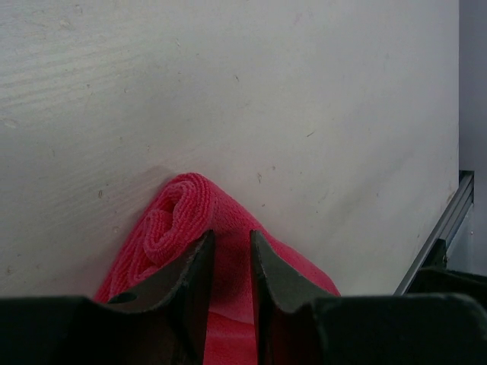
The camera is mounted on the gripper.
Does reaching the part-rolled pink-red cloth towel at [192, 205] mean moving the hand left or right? Left.
